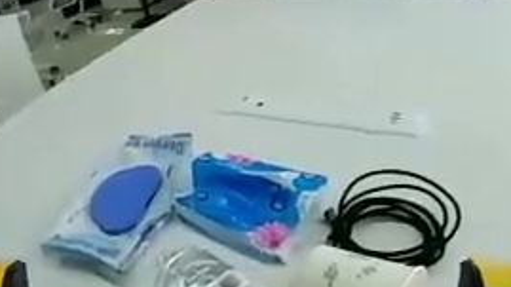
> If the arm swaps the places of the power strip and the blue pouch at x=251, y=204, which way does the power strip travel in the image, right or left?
Left.
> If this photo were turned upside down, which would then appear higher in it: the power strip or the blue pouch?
The blue pouch.
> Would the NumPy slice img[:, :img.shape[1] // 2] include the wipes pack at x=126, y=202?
Yes.
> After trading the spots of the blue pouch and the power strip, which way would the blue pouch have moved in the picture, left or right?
Right.
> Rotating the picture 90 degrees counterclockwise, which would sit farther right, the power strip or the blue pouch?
The blue pouch.
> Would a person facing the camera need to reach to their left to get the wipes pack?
No.
